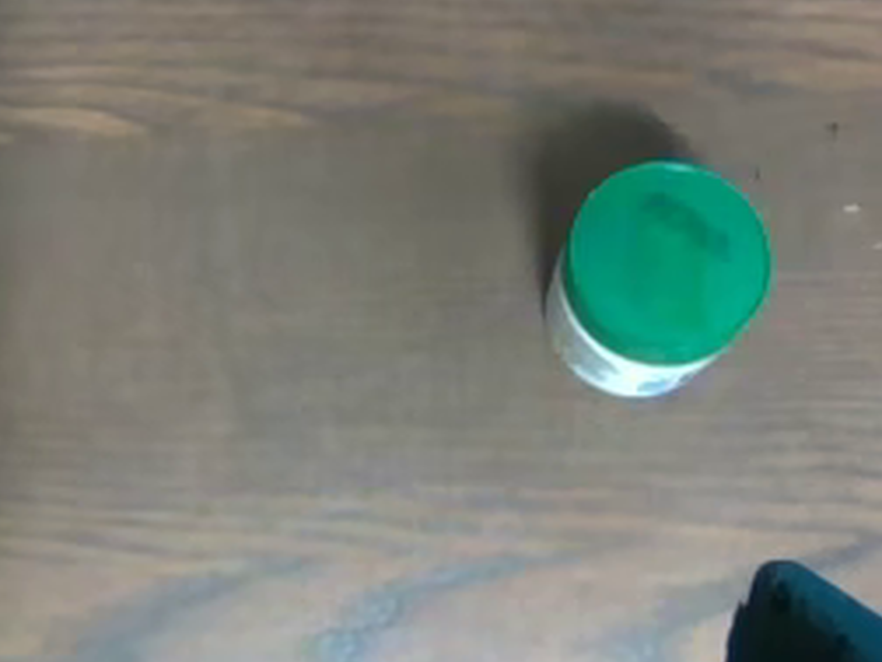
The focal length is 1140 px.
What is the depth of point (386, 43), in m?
0.498
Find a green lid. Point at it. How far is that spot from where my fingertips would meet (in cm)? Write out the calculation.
Where the fingertips would meet: pixel (298, 624), depth ≈ 9.5 cm
Green lid: pixel (670, 260), depth ≈ 37.2 cm
Ahead = object depth - fingertip depth = 37.2 - 9.5 = 27.7 cm
Right of the fingertips ≈ 11.9 cm
Down from the fingertips ≈ -2.1 cm
Distance = sqrt(ahead^2 + right^2 + down^2) = sqrt(27.7^2 + 11.9^2 + (-2.1)^2) = 30.2 cm
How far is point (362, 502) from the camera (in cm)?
44.0
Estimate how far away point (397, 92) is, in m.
0.491
